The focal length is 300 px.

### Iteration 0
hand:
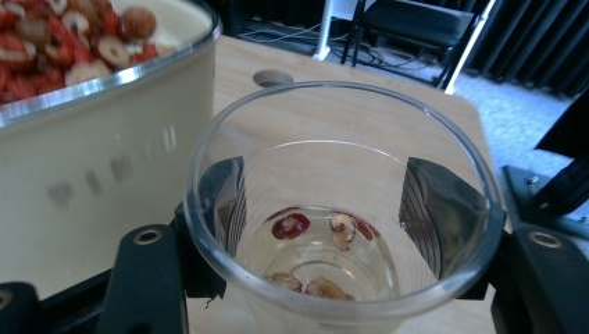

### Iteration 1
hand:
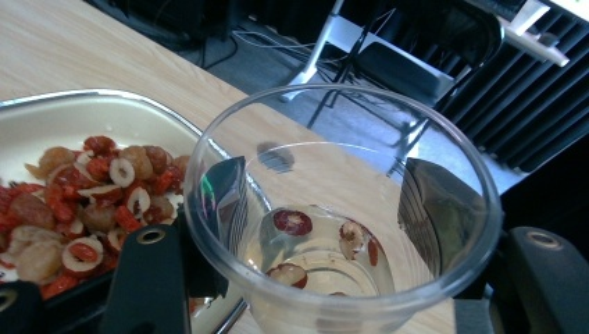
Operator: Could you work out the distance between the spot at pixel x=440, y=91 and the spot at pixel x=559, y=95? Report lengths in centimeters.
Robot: 99.5 cm
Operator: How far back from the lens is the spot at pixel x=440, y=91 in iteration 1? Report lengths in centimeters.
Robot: 126.3 cm
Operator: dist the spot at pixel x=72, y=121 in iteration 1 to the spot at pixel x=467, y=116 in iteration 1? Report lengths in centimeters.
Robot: 217.4 cm
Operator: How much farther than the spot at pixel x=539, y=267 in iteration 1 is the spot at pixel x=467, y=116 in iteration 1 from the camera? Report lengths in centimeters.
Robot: 187.0 cm
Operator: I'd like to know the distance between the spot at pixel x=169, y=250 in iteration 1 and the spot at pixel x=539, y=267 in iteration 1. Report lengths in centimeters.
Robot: 7.3 cm
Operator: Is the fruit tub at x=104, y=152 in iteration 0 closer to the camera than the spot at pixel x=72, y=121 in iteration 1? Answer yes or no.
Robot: Yes
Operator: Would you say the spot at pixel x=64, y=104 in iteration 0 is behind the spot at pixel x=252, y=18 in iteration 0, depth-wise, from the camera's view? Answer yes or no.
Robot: No
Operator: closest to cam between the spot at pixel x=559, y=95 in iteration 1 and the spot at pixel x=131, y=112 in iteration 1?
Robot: The spot at pixel x=131, y=112 in iteration 1
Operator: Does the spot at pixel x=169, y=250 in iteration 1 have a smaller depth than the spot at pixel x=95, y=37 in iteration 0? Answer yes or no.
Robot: Yes
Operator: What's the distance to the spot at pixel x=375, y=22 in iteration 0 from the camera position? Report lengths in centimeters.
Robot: 111.6 cm
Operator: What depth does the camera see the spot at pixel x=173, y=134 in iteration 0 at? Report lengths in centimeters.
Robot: 13.2 cm
